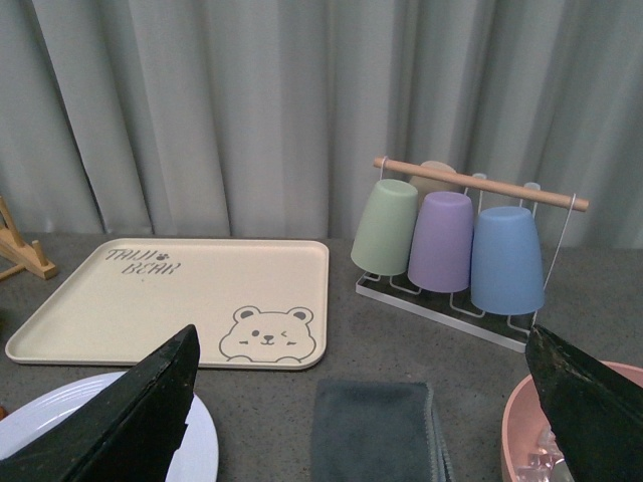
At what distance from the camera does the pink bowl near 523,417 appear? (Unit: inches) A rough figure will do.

That's 13 inches.

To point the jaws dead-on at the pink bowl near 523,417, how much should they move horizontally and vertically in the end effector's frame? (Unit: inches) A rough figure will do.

Shift 6 inches right and 9 inches down.

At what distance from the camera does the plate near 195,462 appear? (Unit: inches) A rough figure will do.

That's 13 inches.

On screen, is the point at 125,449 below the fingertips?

Yes.

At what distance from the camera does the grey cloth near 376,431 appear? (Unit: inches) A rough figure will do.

That's 15 inches.

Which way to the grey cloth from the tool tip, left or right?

Confirmed: right.

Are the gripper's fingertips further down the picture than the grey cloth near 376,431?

No.

